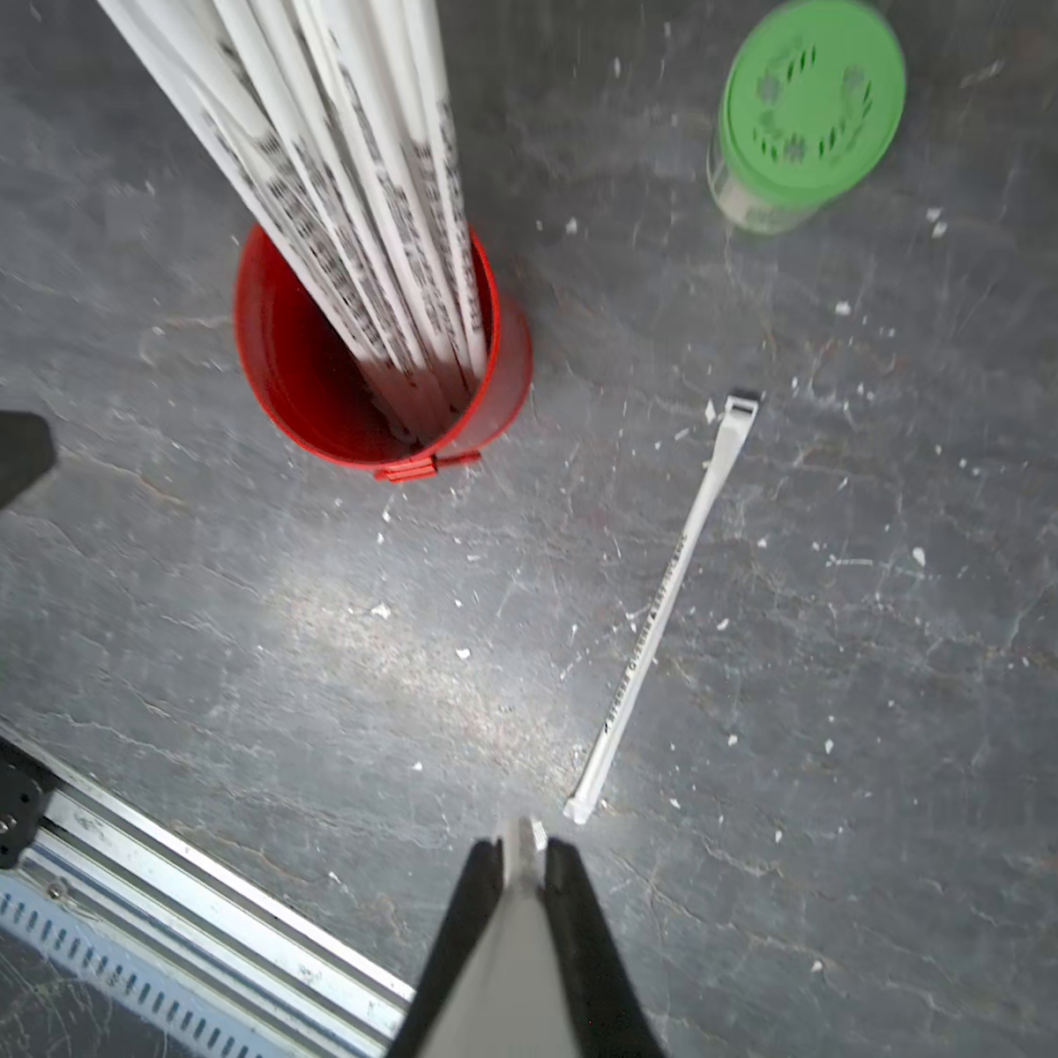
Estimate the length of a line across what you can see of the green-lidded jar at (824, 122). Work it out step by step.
True size ~ 6.7 cm
Edges: (725, 90), (889, 144)
Size in the image = sqrt((889 - 725)**2 + (144 - 90)**2) = 173 px
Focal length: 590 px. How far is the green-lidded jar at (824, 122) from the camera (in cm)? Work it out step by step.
Depth = focal length * true size / size in the image = 590 * 6.7 / 173 = 22.8 cm
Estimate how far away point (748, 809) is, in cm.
33.2
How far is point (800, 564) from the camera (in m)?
0.309
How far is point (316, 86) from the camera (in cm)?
15.6
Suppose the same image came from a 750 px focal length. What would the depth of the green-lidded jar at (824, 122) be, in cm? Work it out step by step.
Depth = focal length * true size / size in the image = 750 * 6.7 / 173 = 29.0 cm
